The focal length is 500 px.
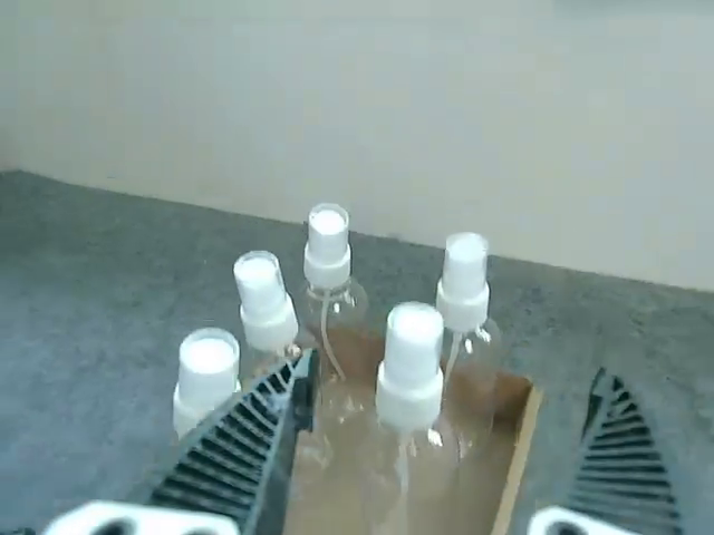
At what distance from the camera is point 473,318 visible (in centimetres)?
21.8

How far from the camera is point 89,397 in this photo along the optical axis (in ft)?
1.08

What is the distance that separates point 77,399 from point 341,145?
27.3 centimetres

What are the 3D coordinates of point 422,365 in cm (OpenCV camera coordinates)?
(1.8, 3.3, 17.3)

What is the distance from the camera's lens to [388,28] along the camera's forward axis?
0.36 meters

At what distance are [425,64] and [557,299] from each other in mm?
202

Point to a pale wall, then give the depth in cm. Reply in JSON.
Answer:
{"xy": [447, 112], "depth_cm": 38.0}

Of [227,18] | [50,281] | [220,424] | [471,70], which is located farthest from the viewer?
[50,281]

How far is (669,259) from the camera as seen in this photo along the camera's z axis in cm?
38.1

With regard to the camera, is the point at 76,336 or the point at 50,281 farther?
the point at 50,281

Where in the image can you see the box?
(515, 429)

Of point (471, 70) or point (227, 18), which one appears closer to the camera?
point (471, 70)

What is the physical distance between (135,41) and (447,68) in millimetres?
285

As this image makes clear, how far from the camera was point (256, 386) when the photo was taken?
0.353 feet

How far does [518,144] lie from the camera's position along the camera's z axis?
37.4 centimetres

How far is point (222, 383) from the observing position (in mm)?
156

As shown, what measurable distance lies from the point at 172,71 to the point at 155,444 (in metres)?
0.33

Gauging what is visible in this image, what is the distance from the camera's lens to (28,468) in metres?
0.29

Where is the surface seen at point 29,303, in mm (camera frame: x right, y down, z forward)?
(-278, 29, 413)
